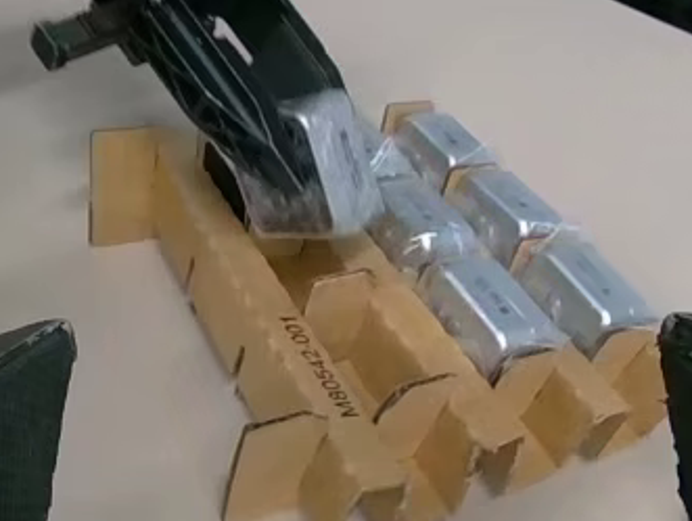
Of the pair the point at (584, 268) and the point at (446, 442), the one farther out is the point at (584, 268).
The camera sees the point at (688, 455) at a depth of 3.7 inches.
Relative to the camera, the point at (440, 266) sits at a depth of 11.3 inches.
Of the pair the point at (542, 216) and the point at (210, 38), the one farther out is the point at (542, 216).
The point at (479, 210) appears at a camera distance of 13.2 inches.
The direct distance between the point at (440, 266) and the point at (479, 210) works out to 2.2 inches.
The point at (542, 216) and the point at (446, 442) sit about 4.4 inches from each other.
